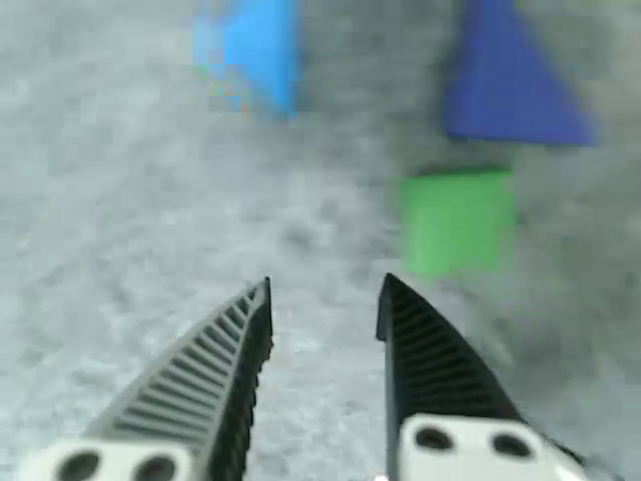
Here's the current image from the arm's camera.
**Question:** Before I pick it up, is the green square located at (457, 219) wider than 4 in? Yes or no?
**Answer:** No.

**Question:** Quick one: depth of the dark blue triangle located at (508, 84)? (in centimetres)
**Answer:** 13.7

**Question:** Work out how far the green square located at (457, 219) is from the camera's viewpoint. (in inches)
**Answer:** 6.0

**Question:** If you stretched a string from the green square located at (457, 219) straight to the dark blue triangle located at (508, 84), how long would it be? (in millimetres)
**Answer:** 44

